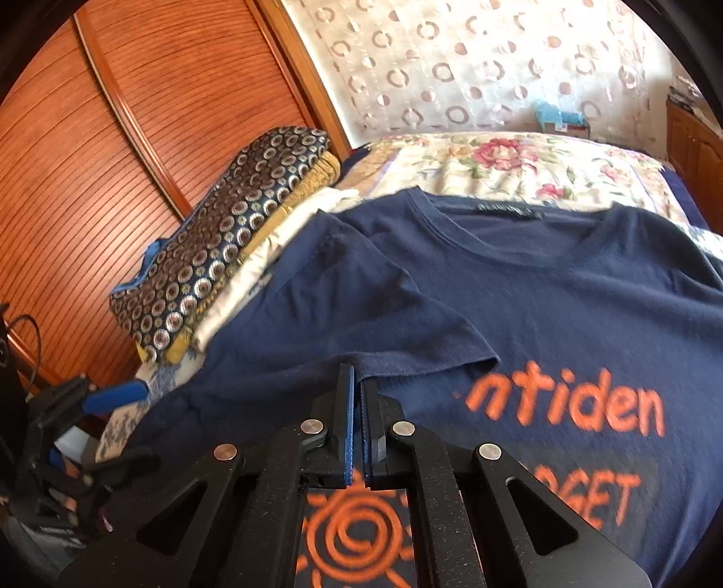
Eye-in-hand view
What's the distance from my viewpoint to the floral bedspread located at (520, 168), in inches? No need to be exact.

28 in from the camera.

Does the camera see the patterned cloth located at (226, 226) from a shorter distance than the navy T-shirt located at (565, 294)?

no

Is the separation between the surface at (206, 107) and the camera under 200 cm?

yes

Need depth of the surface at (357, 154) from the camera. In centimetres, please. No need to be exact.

That's 112 cm.

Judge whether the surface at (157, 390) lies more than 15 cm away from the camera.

yes

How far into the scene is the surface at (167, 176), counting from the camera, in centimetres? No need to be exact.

About 61 cm from the camera.

